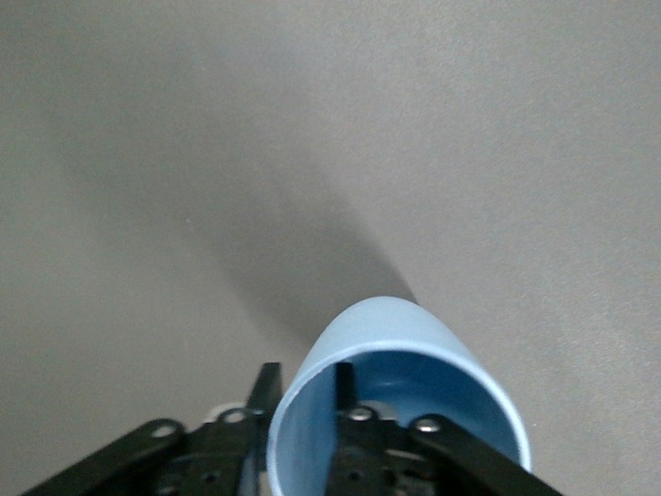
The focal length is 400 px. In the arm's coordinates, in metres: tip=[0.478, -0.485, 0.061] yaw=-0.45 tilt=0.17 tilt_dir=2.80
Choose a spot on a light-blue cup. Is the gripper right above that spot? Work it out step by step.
Light-blue cup: at (414, 367)
Spot straight below the gripper: (308, 403)
Gap right in the picture ≈ 0.045 m
Gap up in the picture ≈ -0.007 m (as if seen from straight overhead; perspective puts the point's pixel above the landing spot)
Picture right, in the arm's axes = (cos(yaw), sin(yaw)) = (cos(-0.45), sin(-0.45)) = (0.900, -0.435)
Picture up, in the arm's axes = (-sin(yaw), cos(yaw)) = (0.435, 0.900)
Move = gap right × picture right + gap up × picture up = 0.045 × (0.900, -0.435) + (-0.007) × (0.435, 0.900) = (0.037, -0.026) m
New position = tip + move = (0.478, -0.485) + (0.037, -0.026) = (0.515, -0.511) m
Distance to move = √(0.037² + (-0.026)²) = 0.045 m
Lined up (within 0.02 m)? 0.045 ≥ 0.02, so no
